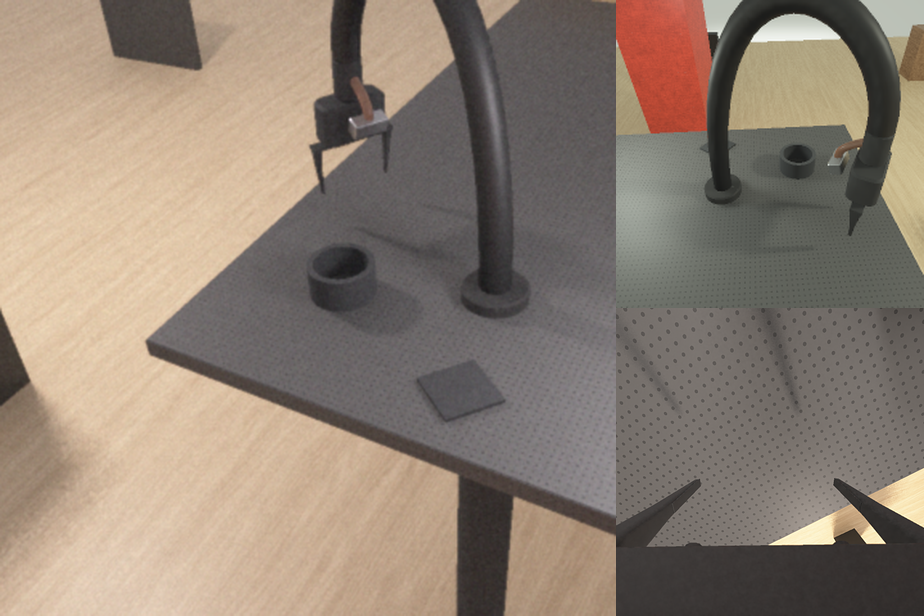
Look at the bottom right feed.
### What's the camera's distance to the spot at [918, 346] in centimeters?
12.8 centimeters.

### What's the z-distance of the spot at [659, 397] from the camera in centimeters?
13.5 centimeters.

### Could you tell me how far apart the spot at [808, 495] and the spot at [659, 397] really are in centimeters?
18.2 centimeters.

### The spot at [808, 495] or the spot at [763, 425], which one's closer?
The spot at [763, 425].

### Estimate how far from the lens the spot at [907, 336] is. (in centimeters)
12.5 centimeters.

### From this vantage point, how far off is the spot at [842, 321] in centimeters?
12.1 centimeters.

